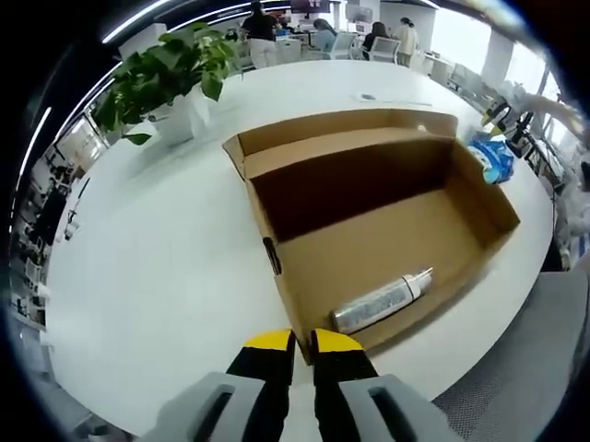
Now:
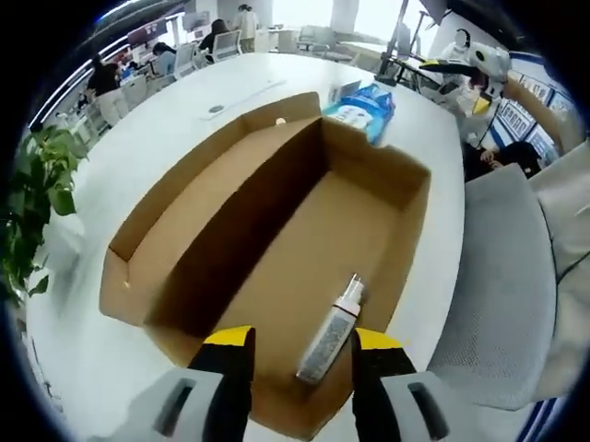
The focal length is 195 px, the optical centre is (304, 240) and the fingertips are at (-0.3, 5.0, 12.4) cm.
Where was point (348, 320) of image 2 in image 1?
[406, 297]
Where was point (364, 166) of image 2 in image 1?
[474, 193]
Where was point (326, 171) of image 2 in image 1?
[439, 188]
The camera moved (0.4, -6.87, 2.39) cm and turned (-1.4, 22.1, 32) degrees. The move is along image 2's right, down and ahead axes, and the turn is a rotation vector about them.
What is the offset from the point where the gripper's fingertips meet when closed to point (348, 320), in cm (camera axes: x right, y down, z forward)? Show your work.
In image 1: (406, 297)
Lens distortion: too large to triangulate
Estimated depth ~ 17.2 cm
Right of the camera ~ 4.2 cm
Down from the camera ~ 7.7 cm
Offset = (right, down, depth) - fingertips = (4.2, 7.7, 17.2) - (-0.3, 5.0, 12.4) = (4.5, 2.7, 4.8) cm
Between the fingers? no
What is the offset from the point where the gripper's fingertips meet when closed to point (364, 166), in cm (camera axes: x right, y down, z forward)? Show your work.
In image 1: (474, 193)
Lens distortion: too large to triangulate
Estimated depth ~ 23.9 cm
Right of the camera ~ 8.1 cm
Down from the camera ~ -10.0 cm
Offset = (right, down, depth) - fingertips = (8.1, -10.0, 23.9) - (-0.3, 5.0, 12.4) = (8.4, -15.0, 11.5) cm
Between the fingers? no
